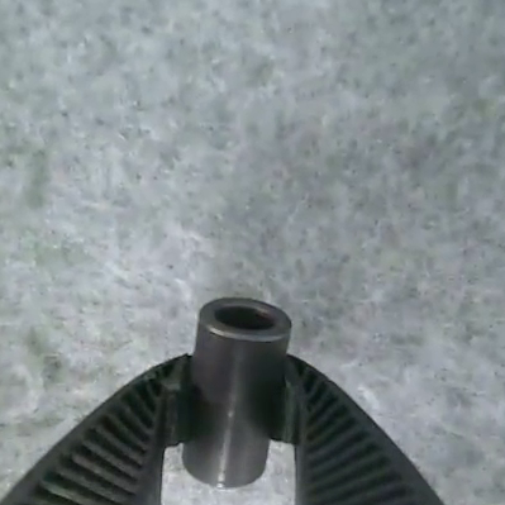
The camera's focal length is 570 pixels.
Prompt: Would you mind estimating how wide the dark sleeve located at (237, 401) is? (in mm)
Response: About 18 millimetres, judging by the image.

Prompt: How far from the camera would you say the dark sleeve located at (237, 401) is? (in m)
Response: Looks like 0.114 metres.

